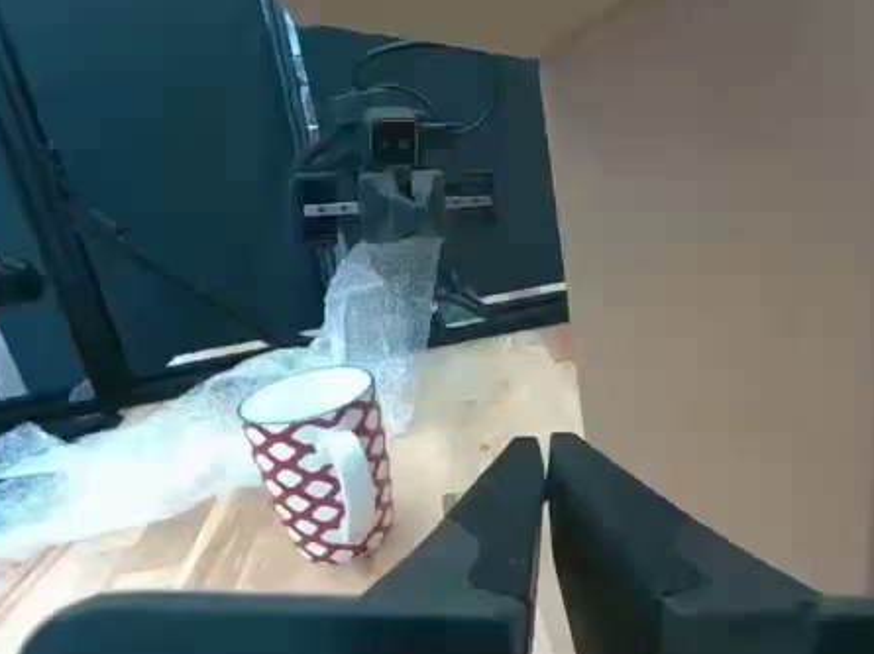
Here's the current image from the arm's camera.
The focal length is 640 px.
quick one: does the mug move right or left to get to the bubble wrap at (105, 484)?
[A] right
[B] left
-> B
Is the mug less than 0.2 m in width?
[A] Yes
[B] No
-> A
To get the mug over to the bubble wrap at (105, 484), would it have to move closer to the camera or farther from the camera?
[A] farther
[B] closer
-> A
